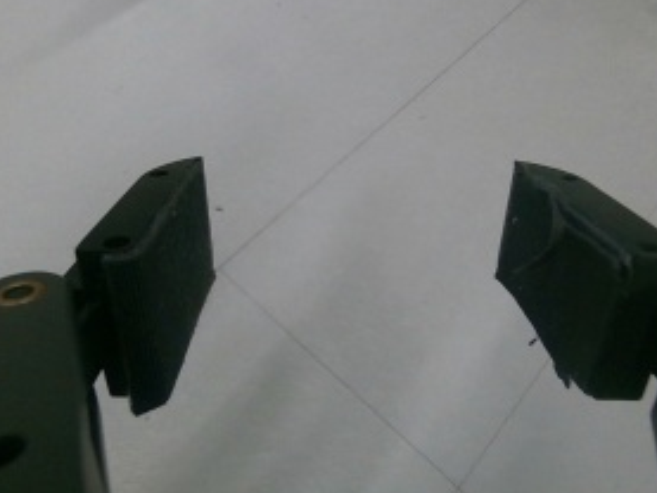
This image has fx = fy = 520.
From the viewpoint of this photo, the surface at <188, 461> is 5.3 inches away.
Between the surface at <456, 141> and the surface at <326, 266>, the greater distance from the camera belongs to the surface at <456, 141>.
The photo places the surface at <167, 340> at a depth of 3.5 inches.
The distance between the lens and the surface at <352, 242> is 6.6 inches.
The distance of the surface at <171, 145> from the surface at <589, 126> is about 6.1 inches.
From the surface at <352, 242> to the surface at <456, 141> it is 2.3 inches.
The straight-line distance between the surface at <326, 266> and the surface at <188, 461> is 2.7 inches.
